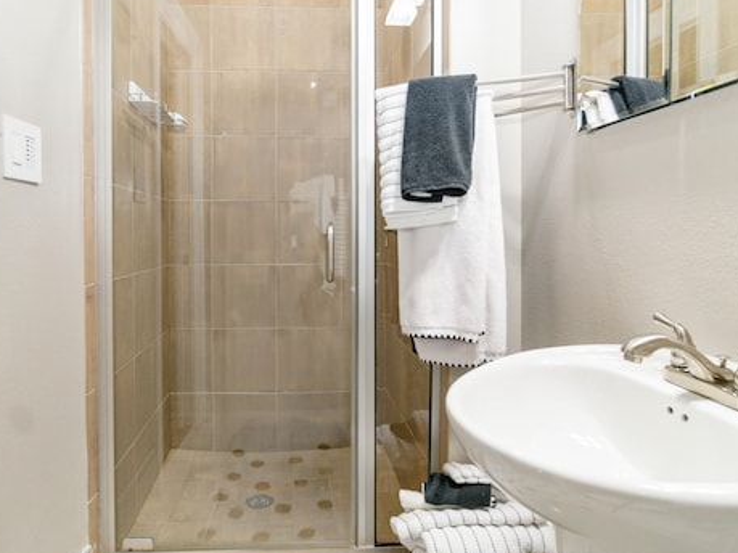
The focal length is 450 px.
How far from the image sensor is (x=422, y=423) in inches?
56.8

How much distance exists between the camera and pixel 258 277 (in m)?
1.50

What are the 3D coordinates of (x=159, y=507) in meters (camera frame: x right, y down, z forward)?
(-0.66, 0.72, 1.38)

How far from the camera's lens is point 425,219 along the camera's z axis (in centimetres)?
117

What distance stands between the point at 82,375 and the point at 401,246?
0.93 m

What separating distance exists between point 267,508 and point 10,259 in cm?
106

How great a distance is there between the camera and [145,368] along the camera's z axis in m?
1.42

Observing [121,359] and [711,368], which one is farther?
[121,359]

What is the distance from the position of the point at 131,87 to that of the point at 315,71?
1.91ft

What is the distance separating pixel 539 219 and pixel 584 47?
1.43ft

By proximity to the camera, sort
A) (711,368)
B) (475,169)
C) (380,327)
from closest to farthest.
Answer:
(711,368) < (475,169) < (380,327)

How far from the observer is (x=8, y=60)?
795mm

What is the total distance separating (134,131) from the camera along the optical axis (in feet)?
4.32

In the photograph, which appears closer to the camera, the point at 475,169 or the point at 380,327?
the point at 475,169

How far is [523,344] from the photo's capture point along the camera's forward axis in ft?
4.71

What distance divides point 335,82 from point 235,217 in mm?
538

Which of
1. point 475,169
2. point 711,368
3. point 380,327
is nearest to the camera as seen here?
point 711,368

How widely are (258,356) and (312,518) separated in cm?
53

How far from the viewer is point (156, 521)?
53.1 inches

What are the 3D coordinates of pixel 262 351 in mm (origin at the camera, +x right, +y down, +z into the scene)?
(-373, 257, 1545)

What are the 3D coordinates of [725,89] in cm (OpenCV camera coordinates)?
(55, -29, 77)

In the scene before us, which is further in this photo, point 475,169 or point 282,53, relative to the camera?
point 282,53

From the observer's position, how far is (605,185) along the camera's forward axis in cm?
106
